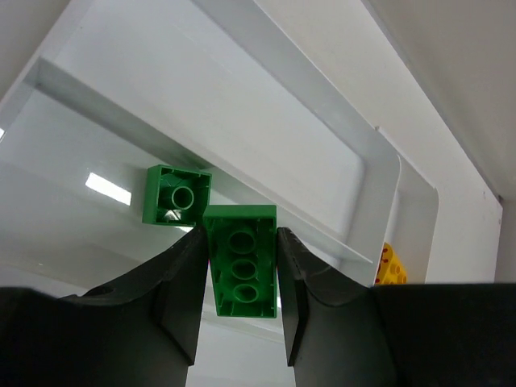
[request] Checking alignment with the yellow lego near (391, 273): does the arm go left or right? Tell me briefly.
[reply] The yellow lego near (391, 273)? right.
[request] The gripper tips — how far from the green lego near (240, 230), in cm? Tell me briefly.
[reply] Estimated at 1.3 centimetres.
[request] how far in front of the tool tip is the yellow lego near (391, 273), along the approach
I need it in cm. Tell me briefly.
[reply] 3.9 centimetres.
